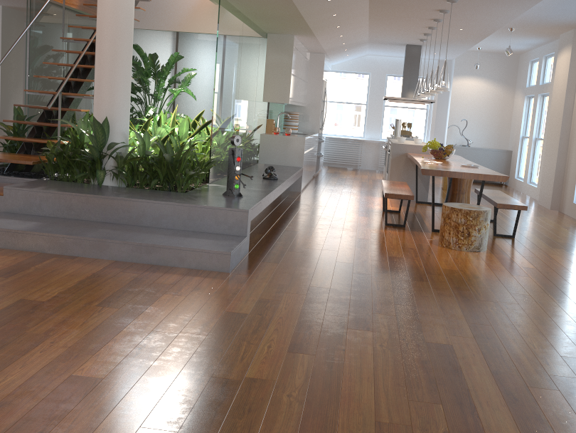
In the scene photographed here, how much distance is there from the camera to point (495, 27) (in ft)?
27.8

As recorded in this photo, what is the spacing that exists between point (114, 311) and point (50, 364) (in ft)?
2.48

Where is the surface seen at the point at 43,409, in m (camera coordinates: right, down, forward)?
(-0.93, 0.73, 2.42)

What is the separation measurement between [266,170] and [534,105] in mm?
6525

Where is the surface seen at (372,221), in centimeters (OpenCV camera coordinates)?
(97, 5, 728)

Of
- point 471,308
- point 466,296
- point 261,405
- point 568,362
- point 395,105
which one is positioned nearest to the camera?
point 261,405

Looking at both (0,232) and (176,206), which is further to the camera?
(176,206)

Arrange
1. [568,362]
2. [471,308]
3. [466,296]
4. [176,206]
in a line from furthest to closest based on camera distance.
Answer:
[176,206]
[466,296]
[471,308]
[568,362]

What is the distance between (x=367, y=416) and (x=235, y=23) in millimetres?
5395

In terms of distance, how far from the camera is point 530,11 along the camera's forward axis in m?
8.10

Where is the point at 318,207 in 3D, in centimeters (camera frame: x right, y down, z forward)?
(38, -11, 799)

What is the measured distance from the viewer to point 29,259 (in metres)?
4.50

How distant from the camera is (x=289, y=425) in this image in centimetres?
244

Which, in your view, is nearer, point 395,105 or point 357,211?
point 357,211

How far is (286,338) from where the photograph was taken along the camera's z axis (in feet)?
11.0

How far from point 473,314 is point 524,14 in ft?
19.1

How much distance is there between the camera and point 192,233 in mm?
5082

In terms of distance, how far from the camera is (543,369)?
126 inches

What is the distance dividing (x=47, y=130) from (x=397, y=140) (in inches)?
208

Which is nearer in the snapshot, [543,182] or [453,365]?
[453,365]

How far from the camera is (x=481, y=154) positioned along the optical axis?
1298 centimetres

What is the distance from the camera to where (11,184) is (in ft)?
19.2

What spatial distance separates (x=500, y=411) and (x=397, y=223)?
15.2ft
